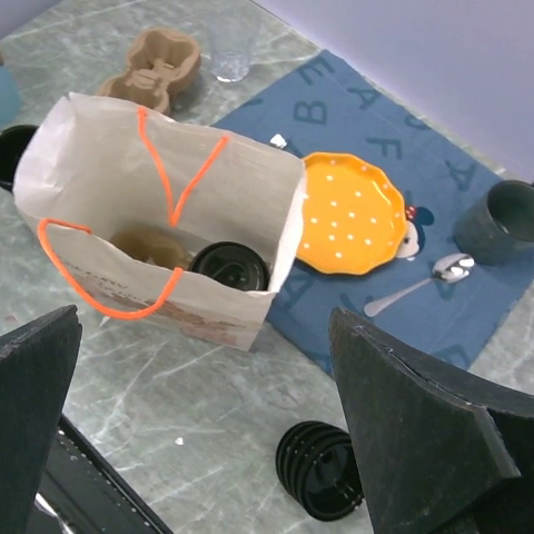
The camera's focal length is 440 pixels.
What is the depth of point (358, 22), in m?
0.695
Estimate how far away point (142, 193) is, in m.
0.488
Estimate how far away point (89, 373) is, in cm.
54.4
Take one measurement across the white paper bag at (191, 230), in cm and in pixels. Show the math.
True span ≈ 22.3 cm
Edge pixels: (16, 177), (293, 261)
Apparent span = √((293 − 16)² + (261 − 177)²) = 289 px
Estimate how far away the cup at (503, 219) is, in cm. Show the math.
True span ≈ 8.6 cm
Edge pixels: (488, 192), (521, 250)
Apparent span = √((521 − 488)² + (250 − 192)²) = 67 px
Depth = focal length × true span ÷ apparent span = 440 × 8.6 ÷ 67 = 56.5 cm
